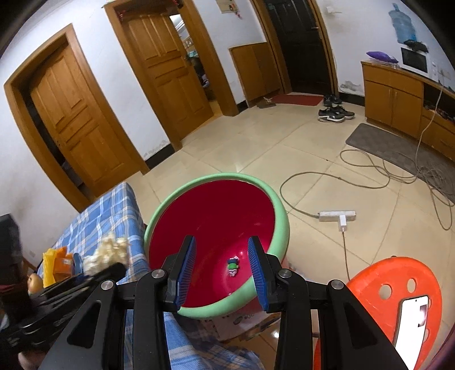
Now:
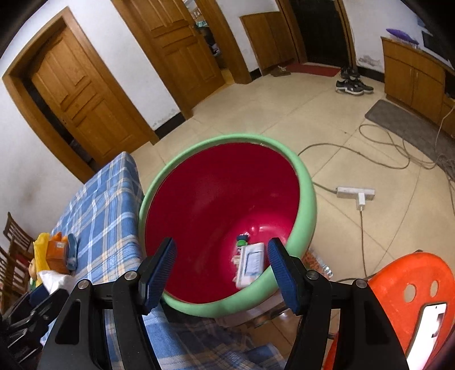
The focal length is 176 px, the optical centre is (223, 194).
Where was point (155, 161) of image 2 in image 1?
[146, 191]
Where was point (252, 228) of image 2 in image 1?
[241, 253]
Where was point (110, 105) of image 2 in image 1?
[103, 132]
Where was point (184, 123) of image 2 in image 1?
[173, 155]
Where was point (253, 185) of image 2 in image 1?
[240, 214]
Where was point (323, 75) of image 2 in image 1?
[306, 105]
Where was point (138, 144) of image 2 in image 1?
[129, 173]
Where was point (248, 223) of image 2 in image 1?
[237, 249]
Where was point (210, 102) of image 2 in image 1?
[198, 134]
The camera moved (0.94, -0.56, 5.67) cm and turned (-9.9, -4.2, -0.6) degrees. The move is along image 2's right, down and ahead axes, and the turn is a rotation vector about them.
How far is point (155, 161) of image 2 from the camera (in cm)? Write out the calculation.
In image 1: (146, 191)
Lens distortion: too large to triangulate
Estimated depth ≈ 147.5 cm
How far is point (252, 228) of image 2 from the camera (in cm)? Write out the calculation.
In image 1: (241, 253)
Lens distortion: small
With the camera's turn undone = (241, 253) rotated by (9.9, 4.2, 0.6) degrees = (253, 221)
Disparity in y = 221 − 228 = -7 px, too small to triangulate
Estimated depth ≈ 41.0 cm
